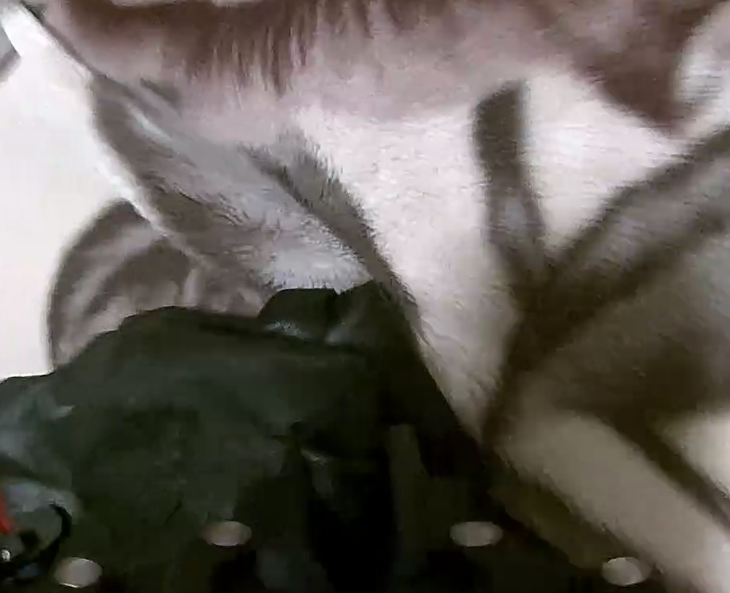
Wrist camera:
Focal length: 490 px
> how far is it point <611, 60> to point <567, 219>
In centimetres, please. Roughly is fine.
around 6 cm
> At what distance from the camera does point <224, 32> appear in centimetres? Roughly is fine.
around 21 cm
> nearer the camera? point <370, 135> or point <551, 179>
point <551, 179>
> Tell me the distance from the viewpoint to point <598, 345>. In centimetres, please. Roughly is fine.
around 16 cm
> Depth reading at point <46, 344> in centimetres? Roughly is fine.
around 33 cm
> Compute the norm of the vector from point <598, 345> to point <46, 344>. In centimetres, please. Roughly is fine.
around 37 cm
> Looking at this photo, what's the depth of point <567, 219> in centimetres? Roughly is fine.
around 16 cm
